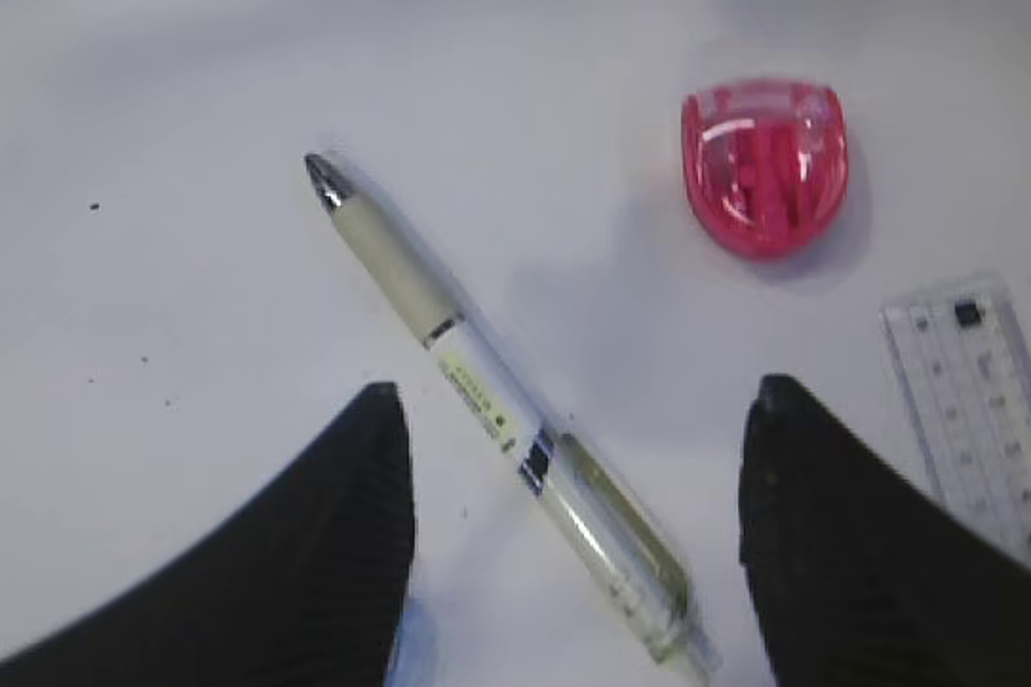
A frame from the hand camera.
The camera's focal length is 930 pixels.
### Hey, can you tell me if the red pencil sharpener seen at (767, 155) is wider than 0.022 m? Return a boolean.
True

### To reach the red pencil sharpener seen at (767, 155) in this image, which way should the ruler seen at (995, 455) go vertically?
Up.

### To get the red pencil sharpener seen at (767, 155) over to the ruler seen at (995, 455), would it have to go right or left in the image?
Right.

